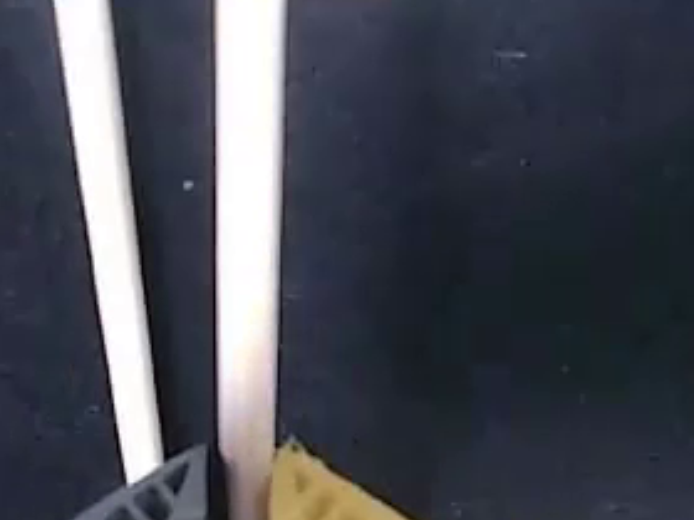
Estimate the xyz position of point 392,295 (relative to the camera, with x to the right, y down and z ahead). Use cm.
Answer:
(0.6, 0.5, 14.9)

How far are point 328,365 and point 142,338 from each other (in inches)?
1.02

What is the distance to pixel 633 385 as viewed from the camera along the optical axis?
0.158m

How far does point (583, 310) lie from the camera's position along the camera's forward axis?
0.151 m

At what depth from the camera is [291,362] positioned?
0.156m

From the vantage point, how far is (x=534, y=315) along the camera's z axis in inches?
5.94

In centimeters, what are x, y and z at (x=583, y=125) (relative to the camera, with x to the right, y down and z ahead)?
(2.8, -1.6, 13.6)

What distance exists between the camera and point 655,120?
135 mm

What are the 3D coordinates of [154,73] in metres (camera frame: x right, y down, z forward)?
(-0.022, -0.022, 0.132)

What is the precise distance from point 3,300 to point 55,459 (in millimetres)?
29

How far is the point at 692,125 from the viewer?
0.136 m

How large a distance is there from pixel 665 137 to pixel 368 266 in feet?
0.129

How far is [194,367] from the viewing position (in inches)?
6.15

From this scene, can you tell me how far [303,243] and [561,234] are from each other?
0.107ft

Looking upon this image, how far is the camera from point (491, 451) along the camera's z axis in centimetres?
16.5

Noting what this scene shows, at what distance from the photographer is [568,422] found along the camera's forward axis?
16.1cm

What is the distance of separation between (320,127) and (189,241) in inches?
0.93
